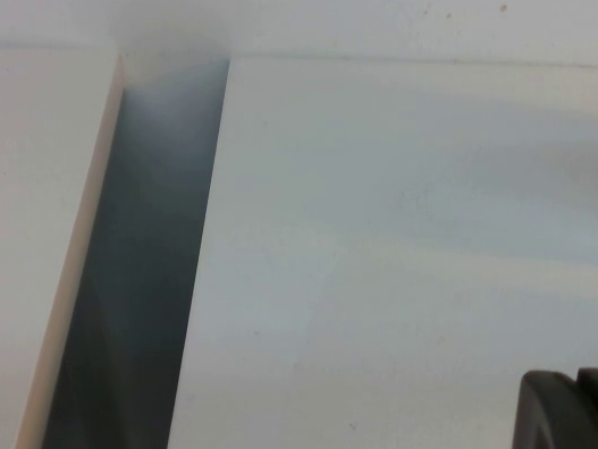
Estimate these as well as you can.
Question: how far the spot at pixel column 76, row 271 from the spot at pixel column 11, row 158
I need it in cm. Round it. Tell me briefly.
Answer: Best guess: 13 centimeters.

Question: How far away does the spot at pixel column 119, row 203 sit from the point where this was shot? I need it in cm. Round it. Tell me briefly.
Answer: Approximately 73 centimeters.

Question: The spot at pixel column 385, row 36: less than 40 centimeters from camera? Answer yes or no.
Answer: no

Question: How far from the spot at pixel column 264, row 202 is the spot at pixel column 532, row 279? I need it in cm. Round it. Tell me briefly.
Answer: About 19 centimeters, straight-line.

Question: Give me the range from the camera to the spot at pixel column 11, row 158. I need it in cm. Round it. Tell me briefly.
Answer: About 51 centimeters from the camera.

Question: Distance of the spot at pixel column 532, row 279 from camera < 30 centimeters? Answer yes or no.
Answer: no

